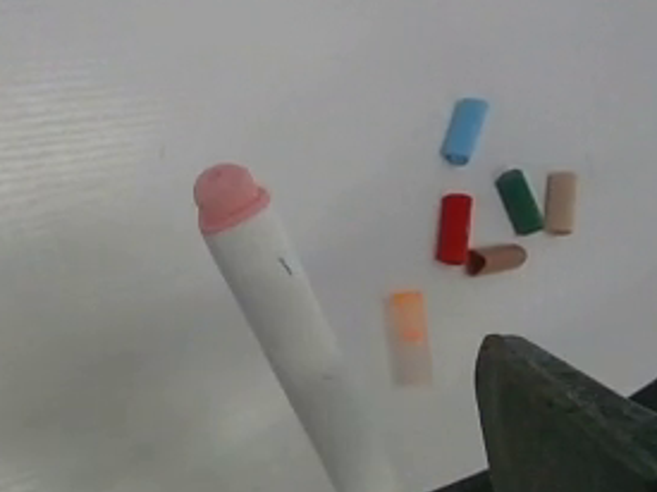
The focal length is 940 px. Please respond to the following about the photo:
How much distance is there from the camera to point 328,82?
1.243ft

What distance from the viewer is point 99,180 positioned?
1.015 ft

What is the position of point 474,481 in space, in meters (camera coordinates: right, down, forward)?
(0.033, 0.054, 0.218)

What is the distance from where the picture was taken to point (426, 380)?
1.320 feet

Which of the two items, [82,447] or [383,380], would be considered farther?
[383,380]

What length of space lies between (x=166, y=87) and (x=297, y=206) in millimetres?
70

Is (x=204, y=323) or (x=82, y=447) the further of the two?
(x=204, y=323)

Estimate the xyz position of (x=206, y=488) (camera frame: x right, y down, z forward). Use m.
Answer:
(-0.043, 0.086, 0.328)

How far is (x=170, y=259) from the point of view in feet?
1.06

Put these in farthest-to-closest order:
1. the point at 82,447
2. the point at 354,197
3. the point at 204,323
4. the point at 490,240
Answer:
the point at 490,240 > the point at 354,197 > the point at 204,323 > the point at 82,447

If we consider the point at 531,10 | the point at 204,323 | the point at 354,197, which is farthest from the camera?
the point at 531,10

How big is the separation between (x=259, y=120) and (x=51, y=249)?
3.89 inches

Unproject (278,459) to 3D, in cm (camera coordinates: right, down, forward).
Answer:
(-1.9, 8.0, 34.9)

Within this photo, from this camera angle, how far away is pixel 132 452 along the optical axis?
31.0 centimetres

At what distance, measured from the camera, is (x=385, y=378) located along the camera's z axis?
387mm

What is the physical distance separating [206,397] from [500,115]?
0.21 m

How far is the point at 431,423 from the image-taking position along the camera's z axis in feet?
1.32

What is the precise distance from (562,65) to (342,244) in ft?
0.58

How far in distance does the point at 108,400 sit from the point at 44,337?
1.22 inches

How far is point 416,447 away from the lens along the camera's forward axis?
396 mm

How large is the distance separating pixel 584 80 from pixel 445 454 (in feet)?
0.69

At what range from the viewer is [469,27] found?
17.24 inches

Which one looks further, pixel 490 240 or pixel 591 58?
pixel 591 58
